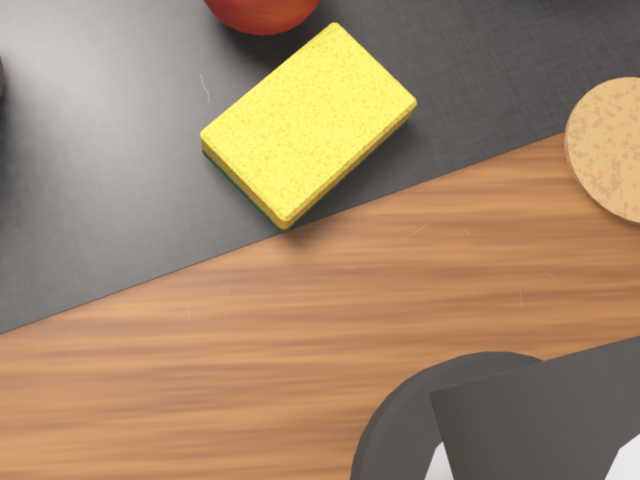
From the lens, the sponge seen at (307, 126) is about 37 cm away.
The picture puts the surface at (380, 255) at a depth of 39 cm.
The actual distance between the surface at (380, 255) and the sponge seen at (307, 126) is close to 7 cm.
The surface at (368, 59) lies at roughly 39 cm from the camera.
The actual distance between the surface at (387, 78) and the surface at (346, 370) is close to 15 cm.
